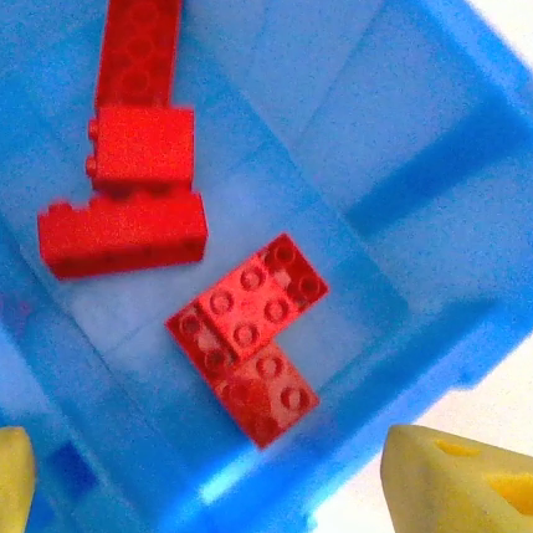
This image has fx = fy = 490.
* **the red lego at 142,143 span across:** 3.8 cm
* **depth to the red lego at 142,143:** 19.1 cm
